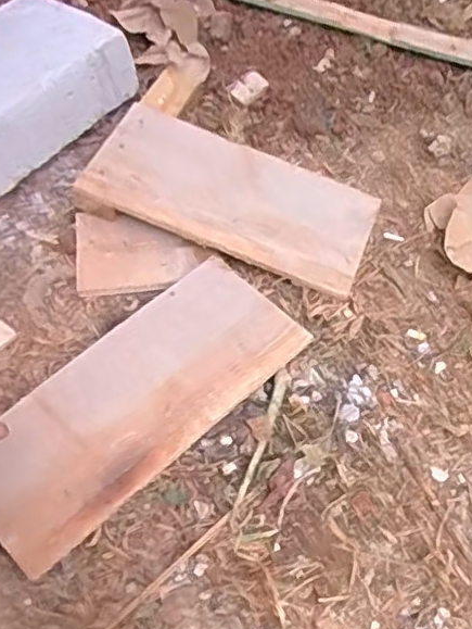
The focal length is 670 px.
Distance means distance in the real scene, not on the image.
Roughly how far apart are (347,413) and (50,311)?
0.406m

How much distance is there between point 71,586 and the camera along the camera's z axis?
2.268ft

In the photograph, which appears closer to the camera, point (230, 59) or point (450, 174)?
point (450, 174)

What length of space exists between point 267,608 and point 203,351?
29.9cm

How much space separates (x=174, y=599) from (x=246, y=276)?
0.410m

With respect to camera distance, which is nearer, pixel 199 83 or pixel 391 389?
pixel 391 389

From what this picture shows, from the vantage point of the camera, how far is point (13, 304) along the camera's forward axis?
3.000 feet

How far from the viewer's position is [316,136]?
3.501 ft

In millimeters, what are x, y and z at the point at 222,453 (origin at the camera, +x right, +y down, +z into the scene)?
(-14, 159, 755)

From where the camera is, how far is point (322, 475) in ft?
2.407

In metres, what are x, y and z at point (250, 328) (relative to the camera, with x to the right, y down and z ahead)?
(0.018, 0.018, 0.809)

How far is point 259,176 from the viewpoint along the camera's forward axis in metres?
0.975

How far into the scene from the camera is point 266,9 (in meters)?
1.214

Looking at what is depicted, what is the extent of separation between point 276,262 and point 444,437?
320 mm

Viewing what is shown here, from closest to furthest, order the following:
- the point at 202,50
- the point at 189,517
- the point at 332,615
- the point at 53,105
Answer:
the point at 332,615, the point at 189,517, the point at 53,105, the point at 202,50

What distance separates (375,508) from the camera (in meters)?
0.707

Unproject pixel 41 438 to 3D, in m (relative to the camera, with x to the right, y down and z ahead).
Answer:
(-0.213, 0.138, 0.754)

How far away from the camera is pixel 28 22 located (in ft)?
3.513

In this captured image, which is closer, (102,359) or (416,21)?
(102,359)

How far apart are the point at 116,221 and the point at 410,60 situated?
597mm

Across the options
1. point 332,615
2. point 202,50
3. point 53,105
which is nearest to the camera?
point 332,615

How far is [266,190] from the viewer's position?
0.960 metres

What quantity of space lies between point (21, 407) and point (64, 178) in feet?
1.341
